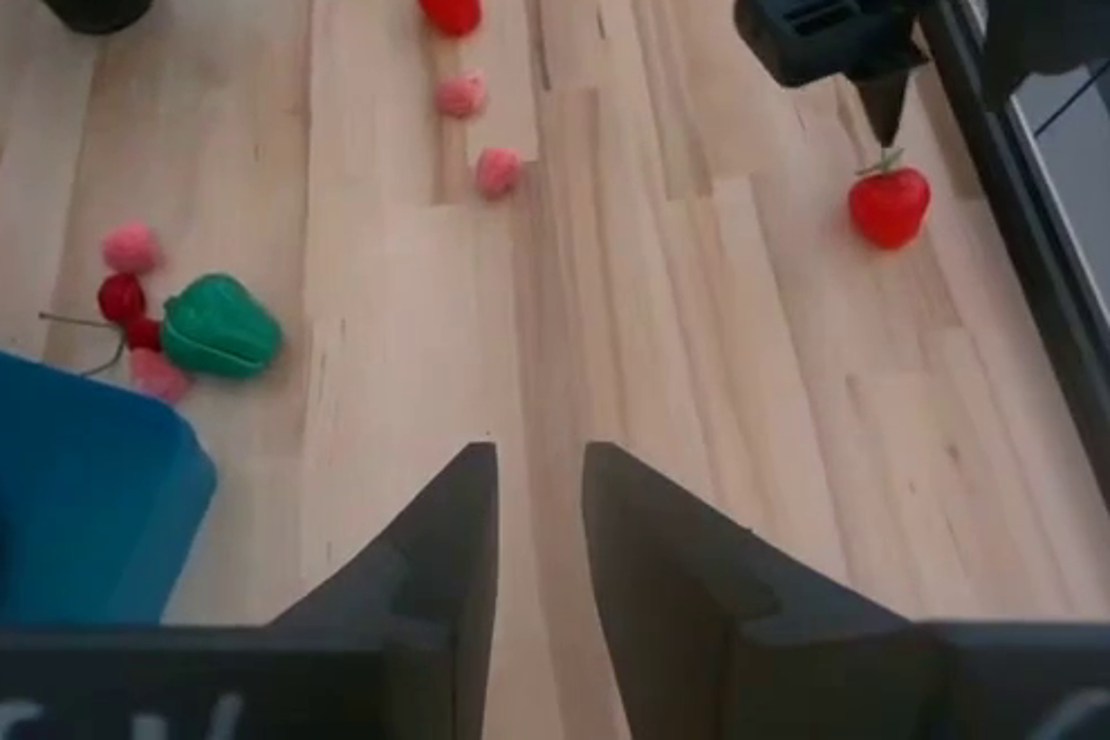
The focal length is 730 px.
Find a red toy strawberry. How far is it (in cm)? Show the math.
Pixel: (893, 189)
Endpoints: (861, 174), (918, 231)
Size in the image = √((918 − 861)² + (231 − 174)²) = 81 px
True size ≈ 4.3 cm
Depth = focal length × true size ÷ size in the image = 730 × 4.3 ÷ 81 = 38.8 cm
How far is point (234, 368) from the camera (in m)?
0.362
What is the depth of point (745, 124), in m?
0.435
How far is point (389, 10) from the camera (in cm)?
47.4
